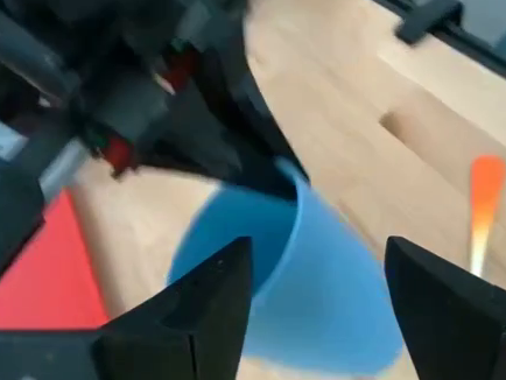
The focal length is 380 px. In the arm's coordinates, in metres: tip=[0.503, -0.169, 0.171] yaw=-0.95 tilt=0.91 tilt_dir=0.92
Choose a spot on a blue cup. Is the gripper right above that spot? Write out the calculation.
Blue cup: pixel (323, 329)
Going straight down, the gripper lands at: (361, 303)
Error right in the picture ≈ -0.013 m
Error up in the picture ≈ -0.012 m
Picture right, in the arm's axes = (cos(yaw), sin(yaw)) = (cos(-0.95), sin(-0.95)) = (0.582, -0.813)
Picture up, in the arm's axes = (-sin(yaw), cos(yaw)) = (0.813, 0.582)
Move = error right · picture right + error up · picture up = -0.013 · (0.582, -0.813) + (-0.012) · (0.813, 0.582) = (-0.017, 0.004) m
Goal = tip + move = (0.503, -0.169) + (-0.017, 0.004) = (0.486, -0.165) m
Distance to move = √((-0.017)² + 0.004²) = 0.017 m
Lined up (within 0.02 m)? 0.017 < 0.02, so yes
